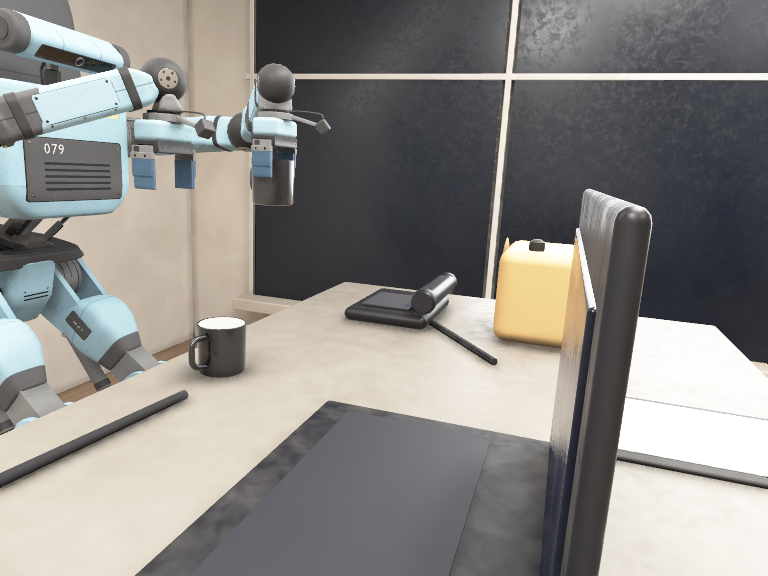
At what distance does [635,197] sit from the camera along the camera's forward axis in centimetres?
259.7

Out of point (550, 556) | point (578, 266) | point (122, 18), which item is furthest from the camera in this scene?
point (122, 18)

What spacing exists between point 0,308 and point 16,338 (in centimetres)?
12.8

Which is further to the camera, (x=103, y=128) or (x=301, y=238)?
(x=301, y=238)

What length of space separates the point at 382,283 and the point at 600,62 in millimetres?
1521

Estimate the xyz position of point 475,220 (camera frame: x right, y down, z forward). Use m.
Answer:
(0.472, -0.348, 2.851)

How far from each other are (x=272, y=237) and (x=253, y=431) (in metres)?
2.529

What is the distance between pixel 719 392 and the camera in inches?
41.74

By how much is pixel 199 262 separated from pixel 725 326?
9.560ft

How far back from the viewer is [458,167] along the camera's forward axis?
9.283 ft

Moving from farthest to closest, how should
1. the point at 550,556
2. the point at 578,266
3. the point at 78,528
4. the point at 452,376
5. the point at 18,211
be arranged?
the point at 18,211 → the point at 452,376 → the point at 78,528 → the point at 578,266 → the point at 550,556

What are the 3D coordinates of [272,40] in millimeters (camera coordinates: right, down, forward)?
(-609, -1352, 3021)

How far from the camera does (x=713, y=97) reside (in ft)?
7.969

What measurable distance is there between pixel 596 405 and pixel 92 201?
1508 millimetres

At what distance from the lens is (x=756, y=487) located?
727 millimetres

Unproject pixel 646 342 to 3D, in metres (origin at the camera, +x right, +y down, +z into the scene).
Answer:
(0.651, 0.135, 1.372)

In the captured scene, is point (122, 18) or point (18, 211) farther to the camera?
point (122, 18)

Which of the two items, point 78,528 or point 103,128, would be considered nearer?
point 78,528

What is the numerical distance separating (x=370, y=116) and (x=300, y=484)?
2.546 meters

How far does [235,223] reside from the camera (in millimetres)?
3343

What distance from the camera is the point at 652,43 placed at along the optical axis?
2465 mm

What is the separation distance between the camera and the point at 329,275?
3167 millimetres

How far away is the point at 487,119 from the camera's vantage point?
274.3cm
